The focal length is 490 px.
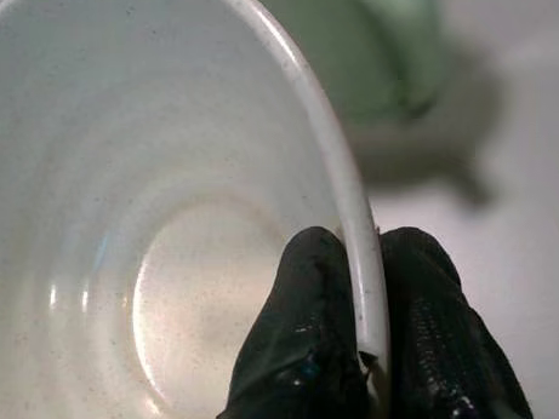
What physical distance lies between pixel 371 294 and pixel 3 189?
137mm

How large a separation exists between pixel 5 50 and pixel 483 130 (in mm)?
163

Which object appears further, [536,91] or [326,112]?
[536,91]

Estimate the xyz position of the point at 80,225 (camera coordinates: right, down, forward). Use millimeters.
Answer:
(-64, 5, 164)

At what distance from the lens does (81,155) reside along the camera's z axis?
0.157 m

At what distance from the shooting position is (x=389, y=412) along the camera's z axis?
0.063 metres

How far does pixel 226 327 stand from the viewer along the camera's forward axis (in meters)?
0.139

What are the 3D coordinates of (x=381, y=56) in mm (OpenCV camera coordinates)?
(37, -55, 174)

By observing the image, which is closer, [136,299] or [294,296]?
[294,296]

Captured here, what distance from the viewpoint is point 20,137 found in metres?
0.154

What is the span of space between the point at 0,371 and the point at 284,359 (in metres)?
0.136

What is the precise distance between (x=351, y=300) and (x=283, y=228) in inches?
2.47

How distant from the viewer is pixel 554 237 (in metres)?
0.163

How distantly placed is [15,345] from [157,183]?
69 mm

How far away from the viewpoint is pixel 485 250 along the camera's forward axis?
171 millimetres

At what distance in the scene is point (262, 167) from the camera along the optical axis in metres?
0.129

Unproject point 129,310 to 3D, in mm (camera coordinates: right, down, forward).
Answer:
(-47, 32, 159)

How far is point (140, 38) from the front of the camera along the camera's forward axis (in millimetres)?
128

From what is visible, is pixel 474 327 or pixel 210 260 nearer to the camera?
pixel 474 327

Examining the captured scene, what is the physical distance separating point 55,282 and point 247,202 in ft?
0.244

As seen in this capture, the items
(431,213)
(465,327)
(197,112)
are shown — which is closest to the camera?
(465,327)

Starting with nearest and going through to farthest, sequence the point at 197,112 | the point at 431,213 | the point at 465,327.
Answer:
the point at 465,327 < the point at 197,112 < the point at 431,213

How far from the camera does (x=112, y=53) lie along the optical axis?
0.445ft
